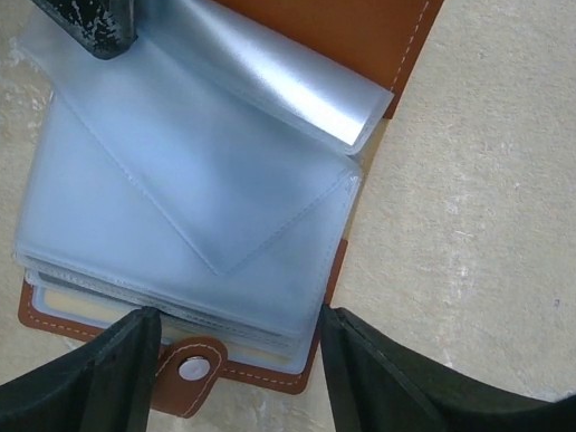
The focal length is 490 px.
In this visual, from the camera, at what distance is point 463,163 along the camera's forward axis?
160 mm

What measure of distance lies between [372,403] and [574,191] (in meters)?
0.11

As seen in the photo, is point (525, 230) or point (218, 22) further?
point (525, 230)

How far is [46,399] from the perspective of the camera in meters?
0.07

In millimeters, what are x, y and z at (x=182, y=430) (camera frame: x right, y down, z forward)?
(-39, 79, 175)

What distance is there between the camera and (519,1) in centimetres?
15.1

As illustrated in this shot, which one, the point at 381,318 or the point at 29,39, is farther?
the point at 381,318

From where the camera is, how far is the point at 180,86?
0.13 metres

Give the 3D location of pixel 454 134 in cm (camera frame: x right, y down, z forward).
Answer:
(5.3, -2.6, 15.8)

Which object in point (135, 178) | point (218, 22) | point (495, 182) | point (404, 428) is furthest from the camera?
point (495, 182)

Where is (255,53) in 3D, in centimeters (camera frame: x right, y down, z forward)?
(-0.8, -4.0, 11.7)

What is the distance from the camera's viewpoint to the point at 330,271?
164 millimetres

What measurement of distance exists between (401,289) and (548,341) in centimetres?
5.4

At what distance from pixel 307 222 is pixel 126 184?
0.06 m

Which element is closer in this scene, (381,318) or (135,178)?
(135,178)

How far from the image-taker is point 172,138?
138 mm

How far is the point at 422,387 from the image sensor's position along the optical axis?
0.256 ft

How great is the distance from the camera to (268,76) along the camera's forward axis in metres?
0.12

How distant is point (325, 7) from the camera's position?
12.7 centimetres

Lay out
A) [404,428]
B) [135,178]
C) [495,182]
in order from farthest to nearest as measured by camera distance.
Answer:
[495,182] → [135,178] → [404,428]

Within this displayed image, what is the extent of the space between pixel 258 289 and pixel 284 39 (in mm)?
72
